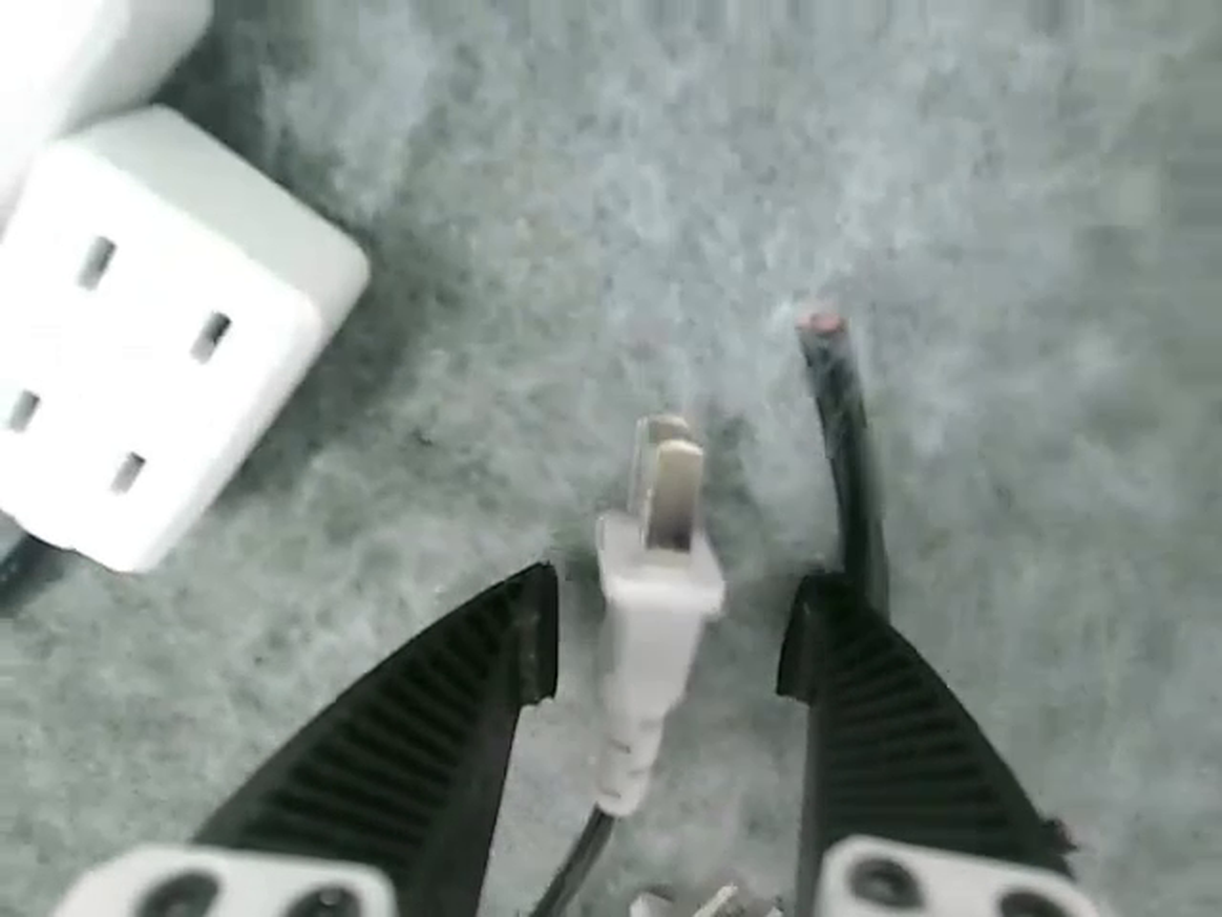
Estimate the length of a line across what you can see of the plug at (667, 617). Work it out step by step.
Real span ~ 1.6 cm
Edges: (604, 617), (716, 617)
Span in the image = 716 - 604 = 112 px
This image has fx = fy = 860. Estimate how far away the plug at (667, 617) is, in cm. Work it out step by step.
Distance = focal length * real span / span in the image = 860 * 1.6 / 112 = 12.3 cm
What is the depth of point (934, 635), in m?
0.13
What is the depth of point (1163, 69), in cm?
10.0
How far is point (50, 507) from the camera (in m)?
0.10
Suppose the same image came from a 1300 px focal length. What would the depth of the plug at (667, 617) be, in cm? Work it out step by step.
Distance = focal length * real span / span in the image = 1300 * 1.6 / 112 = 18.6 cm
